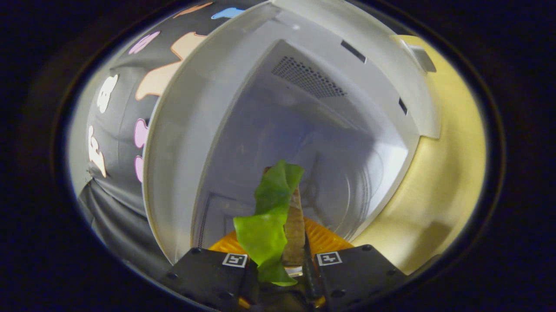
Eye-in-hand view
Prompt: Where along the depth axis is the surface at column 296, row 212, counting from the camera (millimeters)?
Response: It's roughly 109 millimeters from the lens.

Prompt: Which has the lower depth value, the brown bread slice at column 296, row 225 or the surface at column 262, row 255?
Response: The surface at column 262, row 255 is closer to the camera.

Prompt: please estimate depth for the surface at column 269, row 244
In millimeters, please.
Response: 73 millimeters.

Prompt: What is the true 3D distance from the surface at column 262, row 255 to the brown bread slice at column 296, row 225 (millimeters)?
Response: Somewhere around 40 millimeters.

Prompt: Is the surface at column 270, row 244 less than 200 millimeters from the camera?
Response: yes

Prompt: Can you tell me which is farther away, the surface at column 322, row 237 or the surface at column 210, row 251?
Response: The surface at column 322, row 237 is deeper.

